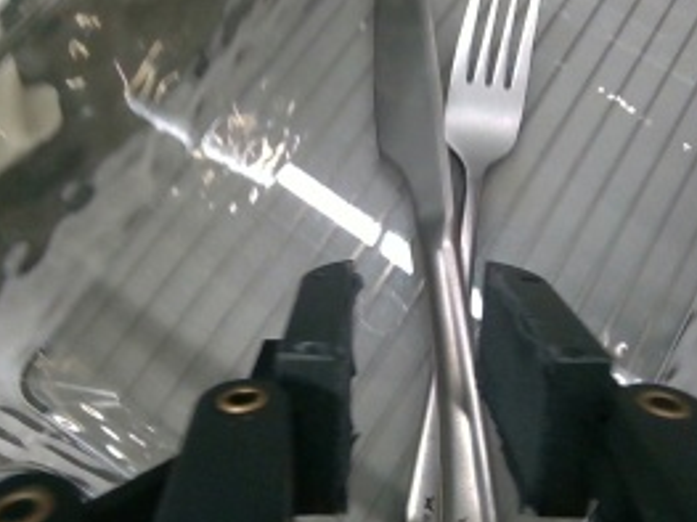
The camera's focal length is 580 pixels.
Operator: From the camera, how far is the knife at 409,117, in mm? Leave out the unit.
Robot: 178
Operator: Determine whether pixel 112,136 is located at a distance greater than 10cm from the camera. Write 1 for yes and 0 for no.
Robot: 1
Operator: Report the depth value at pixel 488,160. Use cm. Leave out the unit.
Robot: 17.5
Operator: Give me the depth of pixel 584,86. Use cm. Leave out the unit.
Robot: 18.3
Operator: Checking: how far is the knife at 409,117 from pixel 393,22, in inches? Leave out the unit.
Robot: 1.4
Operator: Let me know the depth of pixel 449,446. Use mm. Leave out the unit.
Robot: 142
